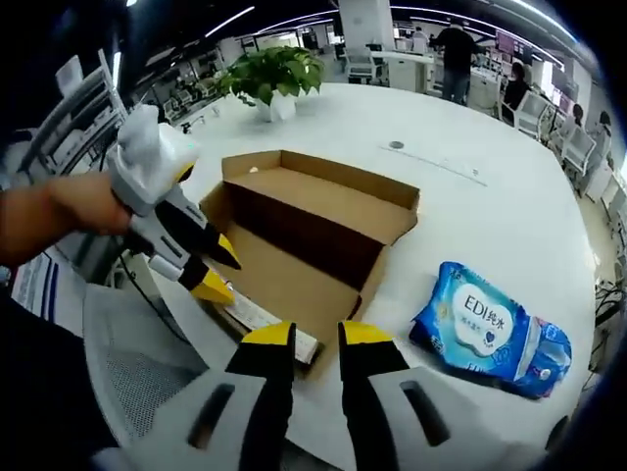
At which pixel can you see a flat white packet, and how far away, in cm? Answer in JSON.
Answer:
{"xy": [260, 318], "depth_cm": 20.2}

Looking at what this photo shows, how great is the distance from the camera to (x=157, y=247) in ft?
0.447

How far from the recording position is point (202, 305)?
290 mm

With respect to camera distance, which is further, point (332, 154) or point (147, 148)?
point (332, 154)

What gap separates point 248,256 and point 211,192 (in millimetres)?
128

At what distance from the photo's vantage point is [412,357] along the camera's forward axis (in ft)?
0.650

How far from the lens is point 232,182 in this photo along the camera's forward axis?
32.4cm

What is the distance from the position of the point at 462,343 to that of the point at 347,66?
361.9 centimetres

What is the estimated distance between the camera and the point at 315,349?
0.182m

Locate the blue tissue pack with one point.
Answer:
[490, 329]

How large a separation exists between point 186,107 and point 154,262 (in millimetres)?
6342

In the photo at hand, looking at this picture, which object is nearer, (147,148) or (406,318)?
(147,148)

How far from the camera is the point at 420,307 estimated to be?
9.23 inches

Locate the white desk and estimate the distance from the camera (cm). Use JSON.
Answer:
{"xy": [460, 211], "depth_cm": 31.0}

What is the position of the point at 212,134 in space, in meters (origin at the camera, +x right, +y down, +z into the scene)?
(-0.456, -0.434, 0.767)

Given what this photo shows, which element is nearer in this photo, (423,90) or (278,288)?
(278,288)

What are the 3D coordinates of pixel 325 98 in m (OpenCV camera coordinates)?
(0.050, -0.586, 0.770)

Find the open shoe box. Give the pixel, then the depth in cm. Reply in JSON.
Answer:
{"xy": [304, 231], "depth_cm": 28.0}

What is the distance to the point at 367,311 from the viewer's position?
248 millimetres

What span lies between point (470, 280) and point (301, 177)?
33.9cm

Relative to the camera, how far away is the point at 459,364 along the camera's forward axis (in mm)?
154
